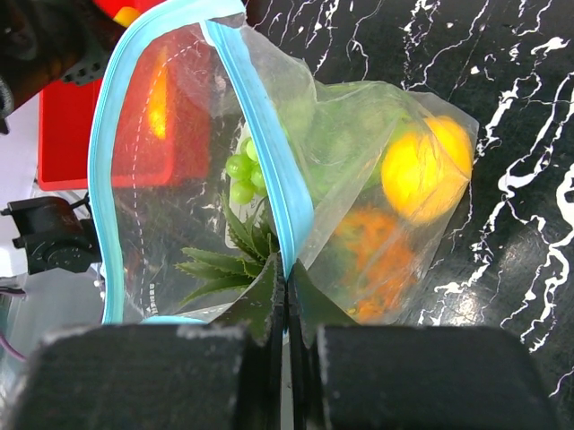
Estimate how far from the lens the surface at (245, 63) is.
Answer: Estimated at 4.9 inches.
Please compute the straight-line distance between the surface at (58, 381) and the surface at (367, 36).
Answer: Close to 15.2 inches.
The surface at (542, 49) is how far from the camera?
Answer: About 10.8 inches.
